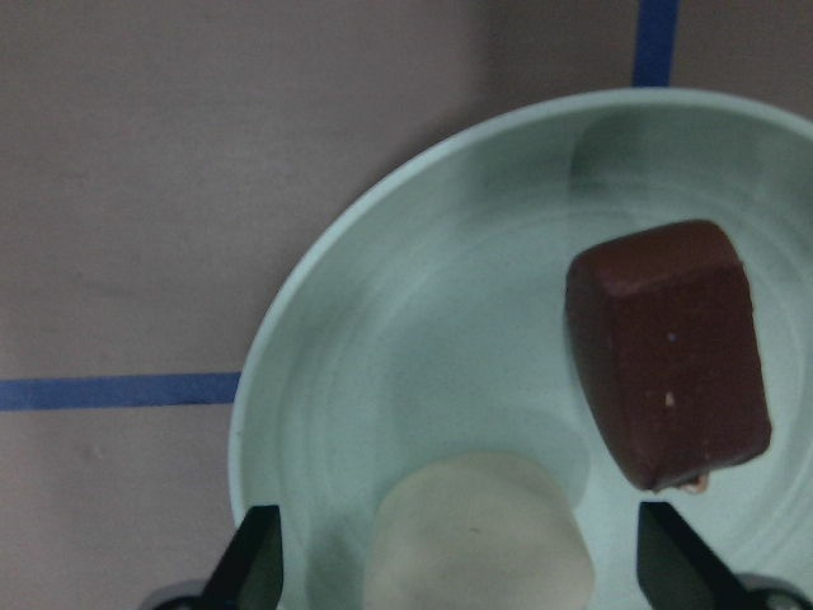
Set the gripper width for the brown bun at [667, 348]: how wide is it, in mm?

41 mm.

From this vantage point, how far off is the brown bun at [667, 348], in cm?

12.5 cm.

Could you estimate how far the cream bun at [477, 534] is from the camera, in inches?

5.7 in.

